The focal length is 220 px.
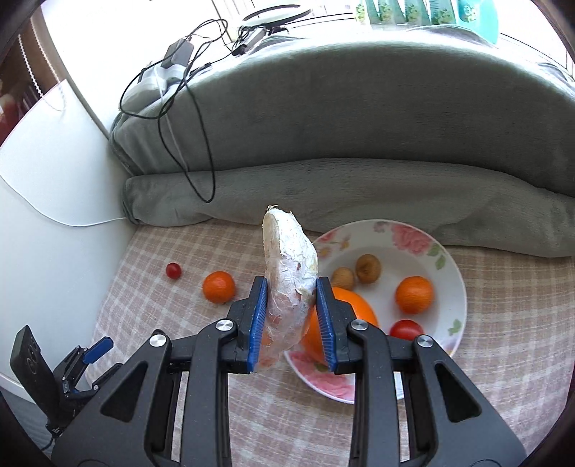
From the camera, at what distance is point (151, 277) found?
323 mm

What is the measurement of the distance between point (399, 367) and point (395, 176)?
187 mm

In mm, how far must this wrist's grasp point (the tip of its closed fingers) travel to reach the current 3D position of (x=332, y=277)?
92

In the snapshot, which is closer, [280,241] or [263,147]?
[280,241]

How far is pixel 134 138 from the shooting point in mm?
308

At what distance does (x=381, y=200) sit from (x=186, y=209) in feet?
0.95

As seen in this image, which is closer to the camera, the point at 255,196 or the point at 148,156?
the point at 255,196

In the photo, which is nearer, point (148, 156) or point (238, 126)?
point (238, 126)

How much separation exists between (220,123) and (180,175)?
0.15 meters

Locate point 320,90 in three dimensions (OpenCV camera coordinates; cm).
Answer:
(2.9, -12.7, 17.7)

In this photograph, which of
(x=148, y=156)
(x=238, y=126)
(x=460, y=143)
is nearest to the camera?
(x=460, y=143)

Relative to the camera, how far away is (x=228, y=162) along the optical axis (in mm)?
298

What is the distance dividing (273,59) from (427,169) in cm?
18.6

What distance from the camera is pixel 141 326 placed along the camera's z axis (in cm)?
26.8

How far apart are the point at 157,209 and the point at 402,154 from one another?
16.33 inches

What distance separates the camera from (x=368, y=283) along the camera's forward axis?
20.3cm

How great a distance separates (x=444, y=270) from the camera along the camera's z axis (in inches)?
6.72

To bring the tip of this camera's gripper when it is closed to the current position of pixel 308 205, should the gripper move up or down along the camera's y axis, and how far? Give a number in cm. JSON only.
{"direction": "up", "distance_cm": 6.1}

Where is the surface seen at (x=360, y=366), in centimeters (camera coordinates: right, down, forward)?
(2.4, 4.8, 6.2)

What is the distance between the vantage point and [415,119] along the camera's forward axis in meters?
0.17

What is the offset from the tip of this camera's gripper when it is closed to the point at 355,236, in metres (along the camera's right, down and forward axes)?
(0.069, -0.026, 0.096)

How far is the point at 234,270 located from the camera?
282mm

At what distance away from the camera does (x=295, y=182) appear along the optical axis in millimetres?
247

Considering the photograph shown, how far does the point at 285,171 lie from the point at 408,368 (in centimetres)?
23.1

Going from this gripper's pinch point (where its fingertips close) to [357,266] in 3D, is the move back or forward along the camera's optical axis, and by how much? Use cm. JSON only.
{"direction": "forward", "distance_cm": 7.9}

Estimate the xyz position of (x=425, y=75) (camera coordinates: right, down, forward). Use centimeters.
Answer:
(11.5, -12.7, 12.6)

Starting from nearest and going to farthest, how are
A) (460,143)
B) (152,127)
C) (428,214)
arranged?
(460,143)
(428,214)
(152,127)
